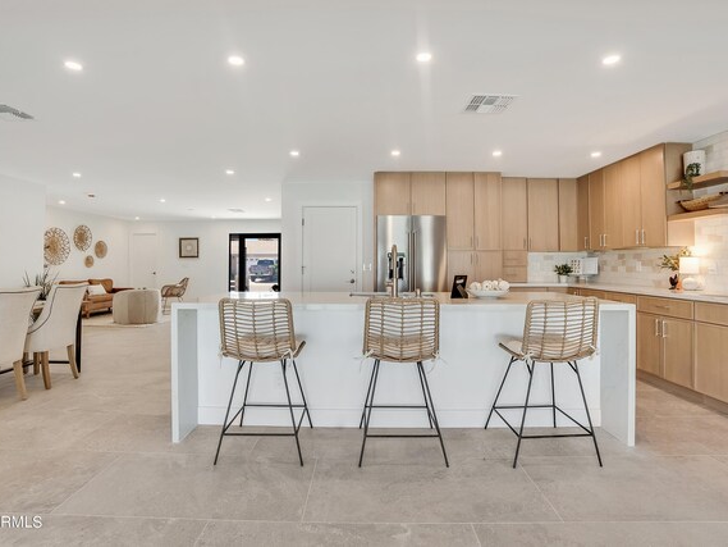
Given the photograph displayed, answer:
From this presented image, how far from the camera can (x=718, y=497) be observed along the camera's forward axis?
1960 millimetres

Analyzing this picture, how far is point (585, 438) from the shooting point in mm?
2612

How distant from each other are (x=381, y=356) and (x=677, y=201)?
12.4 feet

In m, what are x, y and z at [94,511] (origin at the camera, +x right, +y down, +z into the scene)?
(-1.26, 1.11, 1.83)

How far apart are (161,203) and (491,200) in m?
6.47

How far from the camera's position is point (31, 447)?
246cm

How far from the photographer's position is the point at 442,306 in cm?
255

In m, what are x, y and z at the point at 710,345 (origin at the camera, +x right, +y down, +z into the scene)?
(2.82, 0.58, 3.25)

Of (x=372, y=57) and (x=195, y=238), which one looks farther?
(x=195, y=238)

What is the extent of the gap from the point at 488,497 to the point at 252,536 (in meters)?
1.12

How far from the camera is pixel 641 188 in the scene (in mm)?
4406

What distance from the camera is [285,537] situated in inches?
65.2

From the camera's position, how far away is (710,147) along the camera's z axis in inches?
154

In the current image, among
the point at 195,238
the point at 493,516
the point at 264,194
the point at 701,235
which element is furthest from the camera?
the point at 195,238

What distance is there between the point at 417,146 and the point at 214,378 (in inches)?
120

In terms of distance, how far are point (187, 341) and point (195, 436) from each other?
0.63 m

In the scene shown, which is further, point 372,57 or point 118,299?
point 118,299

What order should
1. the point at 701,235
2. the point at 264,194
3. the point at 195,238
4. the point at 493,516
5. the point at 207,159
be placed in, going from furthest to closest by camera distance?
the point at 195,238 → the point at 264,194 → the point at 207,159 → the point at 701,235 → the point at 493,516

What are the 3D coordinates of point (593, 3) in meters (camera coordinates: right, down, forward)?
(1.15, -1.35, 1.99)

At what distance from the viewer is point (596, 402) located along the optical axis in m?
2.83

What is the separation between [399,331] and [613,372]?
5.04ft

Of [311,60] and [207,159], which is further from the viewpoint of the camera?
[207,159]

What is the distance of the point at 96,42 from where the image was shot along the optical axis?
91.6 inches
